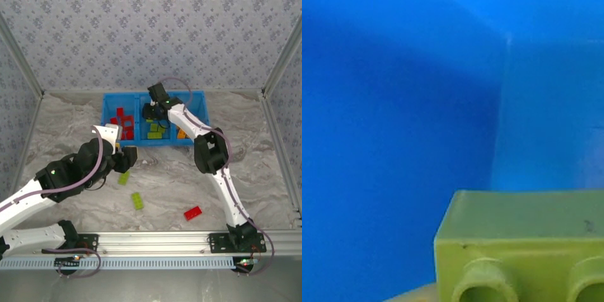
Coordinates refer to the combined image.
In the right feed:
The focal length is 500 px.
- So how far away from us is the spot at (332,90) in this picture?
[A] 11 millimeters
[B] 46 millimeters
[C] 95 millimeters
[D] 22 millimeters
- C
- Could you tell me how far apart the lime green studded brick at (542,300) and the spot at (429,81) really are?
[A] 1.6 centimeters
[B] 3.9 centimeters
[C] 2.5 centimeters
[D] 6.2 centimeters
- D
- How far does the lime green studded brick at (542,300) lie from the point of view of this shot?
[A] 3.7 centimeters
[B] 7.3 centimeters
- B
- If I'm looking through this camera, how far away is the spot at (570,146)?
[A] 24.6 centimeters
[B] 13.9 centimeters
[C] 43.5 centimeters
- B
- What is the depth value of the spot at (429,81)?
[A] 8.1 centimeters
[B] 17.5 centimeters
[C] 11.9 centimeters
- C
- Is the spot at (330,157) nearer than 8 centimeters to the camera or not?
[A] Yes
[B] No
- B
